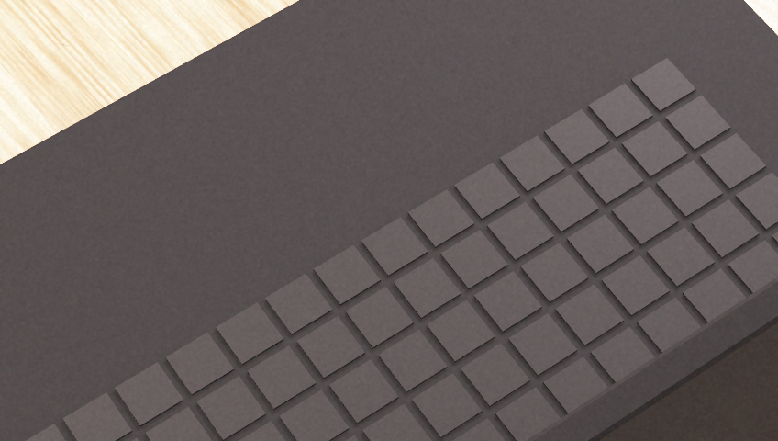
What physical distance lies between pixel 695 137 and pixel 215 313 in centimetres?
17.6

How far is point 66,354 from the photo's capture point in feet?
2.06

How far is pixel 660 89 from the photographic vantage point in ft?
2.23

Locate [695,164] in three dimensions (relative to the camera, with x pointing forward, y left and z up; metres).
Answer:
(0.663, -0.104, 0.019)

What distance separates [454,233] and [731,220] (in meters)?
0.09

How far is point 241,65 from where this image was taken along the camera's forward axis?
2.248 ft

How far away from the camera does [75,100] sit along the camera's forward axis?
0.69m

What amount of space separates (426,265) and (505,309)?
0.03m

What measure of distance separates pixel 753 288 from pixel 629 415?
0.26 m

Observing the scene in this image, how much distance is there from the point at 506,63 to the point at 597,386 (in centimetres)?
12.8

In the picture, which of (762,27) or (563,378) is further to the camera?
(762,27)

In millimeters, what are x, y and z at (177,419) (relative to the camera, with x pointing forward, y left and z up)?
(617, 67, -63)

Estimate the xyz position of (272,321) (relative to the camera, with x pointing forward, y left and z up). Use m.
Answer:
(0.635, 0.038, -0.033)

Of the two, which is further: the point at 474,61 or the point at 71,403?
the point at 474,61

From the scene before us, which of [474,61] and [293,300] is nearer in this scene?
[293,300]

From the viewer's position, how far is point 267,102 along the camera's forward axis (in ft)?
2.22

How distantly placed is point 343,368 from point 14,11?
0.20 meters

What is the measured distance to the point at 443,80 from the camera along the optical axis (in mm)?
682

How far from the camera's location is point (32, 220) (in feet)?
2.15

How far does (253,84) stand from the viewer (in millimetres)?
681

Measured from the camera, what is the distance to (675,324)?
633 mm
